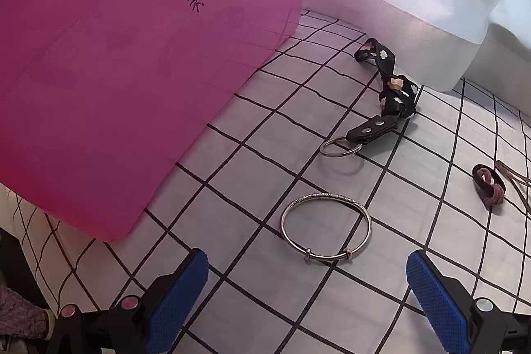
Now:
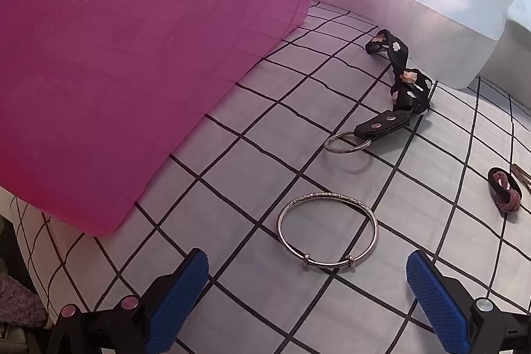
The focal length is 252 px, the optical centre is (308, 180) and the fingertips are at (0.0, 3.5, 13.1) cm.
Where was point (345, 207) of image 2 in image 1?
[341, 206]
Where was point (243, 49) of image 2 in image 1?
[240, 60]
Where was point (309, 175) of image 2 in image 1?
[307, 178]
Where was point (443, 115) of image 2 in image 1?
[429, 117]
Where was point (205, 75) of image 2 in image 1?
[207, 88]
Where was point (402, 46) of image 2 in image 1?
[389, 54]
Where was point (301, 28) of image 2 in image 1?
[293, 37]
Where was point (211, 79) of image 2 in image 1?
[212, 90]
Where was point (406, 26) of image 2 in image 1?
[392, 34]
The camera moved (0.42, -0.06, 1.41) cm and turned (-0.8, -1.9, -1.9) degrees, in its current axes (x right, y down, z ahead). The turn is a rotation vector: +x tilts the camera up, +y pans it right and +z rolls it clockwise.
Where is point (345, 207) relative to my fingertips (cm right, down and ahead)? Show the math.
In image 1: (341, 206)
Lens distortion: small
With the camera's turn undone = (341, 206) rotated by (0.8, 1.9, 1.9) degrees = (349, 204)
Disparity in x = 349 - 345 = 4 px, too small to triangulate
Depth ~ 14.0 cm
Right of the camera = (x - centre x) * depth / focal length = (345 - 308) * 14.0 / 252 = 2.1 cm
Down from the camera = (y - centre y) * depth / focal length = (207 - 180) * 14.0 / 252 = 1.5 cm
Offset = (right, down, depth) - fingertips = (2.1, 1.5, 14.0) - (0.0, 3.5, 13.1) = (2.1, -2.0, 0.9) cm
If I closed now, would that point be between the fingertips? maybe
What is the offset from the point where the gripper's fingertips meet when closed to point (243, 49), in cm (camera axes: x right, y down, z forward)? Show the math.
In image 1: (240, 60)
Lens distortion: too large to triangulate
Depth ~ 16.1 cm
Right of the camera ~ -4.7 cm
Down from the camera ~ -9.5 cm
Offset = (right, down, depth) - fingertips = (-4.7, -9.5, 16.1) - (0.0, 3.5, 13.1) = (-4.7, -13.0, 3.0) cm
If I closed now, would that point be between the fingertips? no
